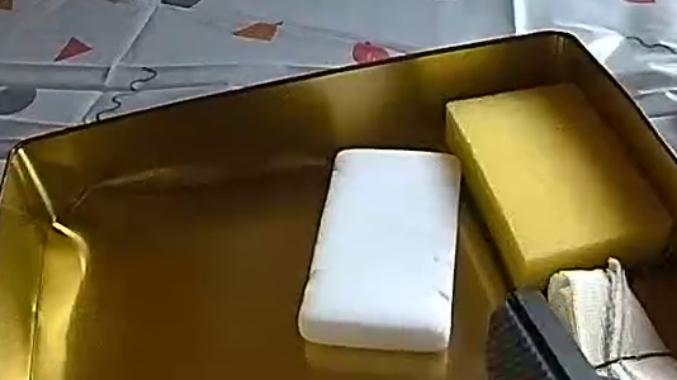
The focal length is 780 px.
To keep a napkin apart from the beige cloth at pixel x=601, y=310, which side of the photo, right or left, should it be placed on? Answer: left
For the slowest grab of the beige cloth at pixel x=601, y=310, should the gripper parked at the left or right edge of the picture be used? Answer: left
